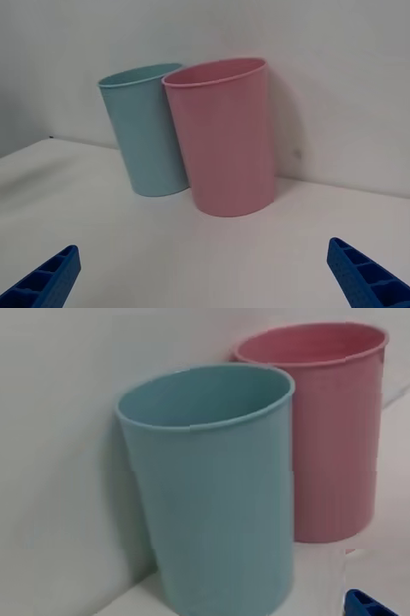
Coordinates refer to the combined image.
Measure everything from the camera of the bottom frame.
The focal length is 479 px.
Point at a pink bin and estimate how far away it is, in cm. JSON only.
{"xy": [322, 427], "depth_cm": 49.7}
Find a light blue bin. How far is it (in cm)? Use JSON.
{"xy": [210, 497], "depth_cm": 40.9}
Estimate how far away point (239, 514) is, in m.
0.420
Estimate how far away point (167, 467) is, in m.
0.404
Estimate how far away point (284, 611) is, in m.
0.489
